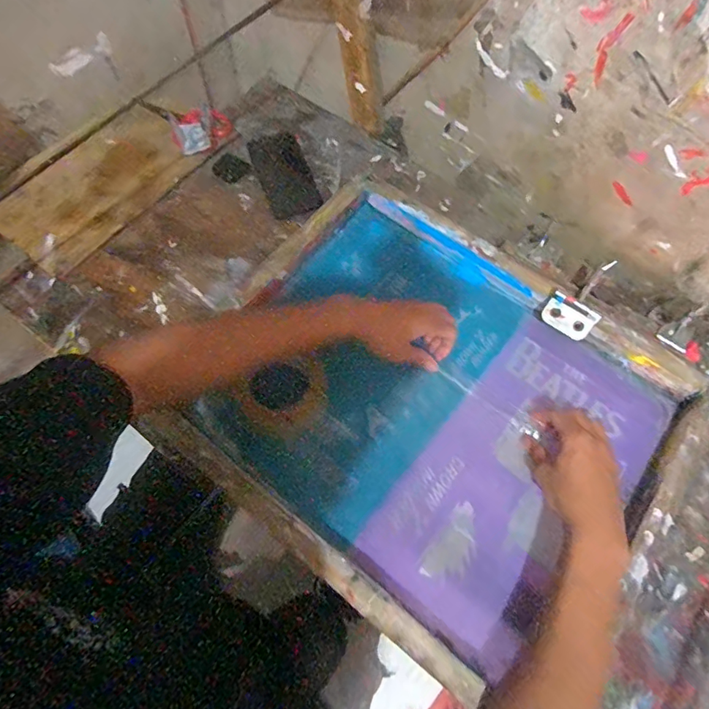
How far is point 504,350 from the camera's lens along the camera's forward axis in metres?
0.617

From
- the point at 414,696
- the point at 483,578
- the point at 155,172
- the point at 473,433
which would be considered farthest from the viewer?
the point at 414,696

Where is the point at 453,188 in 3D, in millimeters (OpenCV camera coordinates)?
(159, -265, 758)

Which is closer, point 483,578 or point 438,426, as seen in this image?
point 483,578

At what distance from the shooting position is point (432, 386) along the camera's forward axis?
0.592m

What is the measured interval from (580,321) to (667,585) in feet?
0.981

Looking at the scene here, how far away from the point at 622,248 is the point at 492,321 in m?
0.237

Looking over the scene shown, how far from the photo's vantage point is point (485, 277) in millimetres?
656

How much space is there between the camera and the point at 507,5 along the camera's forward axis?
0.541 m

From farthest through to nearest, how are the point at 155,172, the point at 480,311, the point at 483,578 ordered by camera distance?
the point at 155,172 → the point at 480,311 → the point at 483,578

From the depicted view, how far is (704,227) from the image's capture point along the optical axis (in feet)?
1.889

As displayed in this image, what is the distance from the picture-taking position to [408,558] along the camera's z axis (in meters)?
0.517

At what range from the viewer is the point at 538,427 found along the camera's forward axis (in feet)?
1.845

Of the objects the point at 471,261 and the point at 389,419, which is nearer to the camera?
the point at 389,419

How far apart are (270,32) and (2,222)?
0.546 meters

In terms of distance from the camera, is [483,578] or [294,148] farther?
[294,148]

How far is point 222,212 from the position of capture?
0.695 meters

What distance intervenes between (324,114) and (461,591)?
71.7 centimetres

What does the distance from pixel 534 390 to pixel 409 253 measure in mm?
248

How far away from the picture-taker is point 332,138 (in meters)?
0.759

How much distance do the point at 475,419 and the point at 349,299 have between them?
0.214m

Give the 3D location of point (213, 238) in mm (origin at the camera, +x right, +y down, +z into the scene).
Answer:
(-201, -165, 677)

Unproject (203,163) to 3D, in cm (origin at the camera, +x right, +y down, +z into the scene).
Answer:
(-22.8, -28.8, 71.7)
